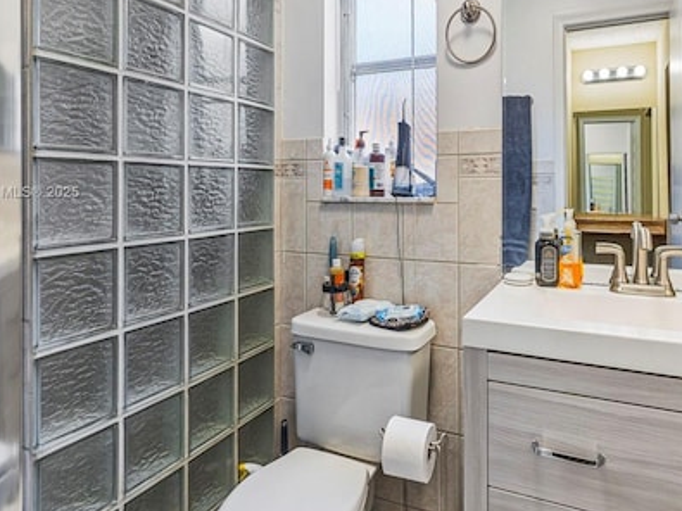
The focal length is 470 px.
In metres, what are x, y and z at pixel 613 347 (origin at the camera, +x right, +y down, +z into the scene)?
(0.49, 0.16, 0.79)

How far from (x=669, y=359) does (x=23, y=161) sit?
132 centimetres

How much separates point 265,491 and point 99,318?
59 cm

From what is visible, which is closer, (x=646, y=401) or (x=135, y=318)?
(x=646, y=401)

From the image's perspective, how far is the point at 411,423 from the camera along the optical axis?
1.25 meters

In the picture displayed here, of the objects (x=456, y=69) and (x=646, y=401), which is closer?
(x=646, y=401)

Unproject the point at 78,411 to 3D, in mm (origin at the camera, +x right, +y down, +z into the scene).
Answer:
(-585, 344, 1244)

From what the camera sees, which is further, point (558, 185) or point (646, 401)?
point (558, 185)

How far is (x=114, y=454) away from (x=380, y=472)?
73 centimetres

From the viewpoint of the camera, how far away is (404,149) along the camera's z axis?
1510mm

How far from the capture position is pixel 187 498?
153 centimetres

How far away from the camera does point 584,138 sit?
4.07 ft

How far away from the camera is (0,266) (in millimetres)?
1111

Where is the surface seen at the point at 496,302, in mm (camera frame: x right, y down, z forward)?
(381, 110, 1109)

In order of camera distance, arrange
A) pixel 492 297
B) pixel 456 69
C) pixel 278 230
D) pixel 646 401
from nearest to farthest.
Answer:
pixel 646 401 < pixel 492 297 < pixel 456 69 < pixel 278 230

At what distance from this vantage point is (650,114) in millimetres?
1148

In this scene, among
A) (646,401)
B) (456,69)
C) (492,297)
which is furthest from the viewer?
(456,69)

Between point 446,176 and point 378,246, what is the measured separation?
333mm

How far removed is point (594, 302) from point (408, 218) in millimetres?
627

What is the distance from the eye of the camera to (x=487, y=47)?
132cm

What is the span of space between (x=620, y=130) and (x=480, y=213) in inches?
18.4

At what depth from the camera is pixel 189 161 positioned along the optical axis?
142 centimetres

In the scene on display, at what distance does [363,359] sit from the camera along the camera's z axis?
143cm
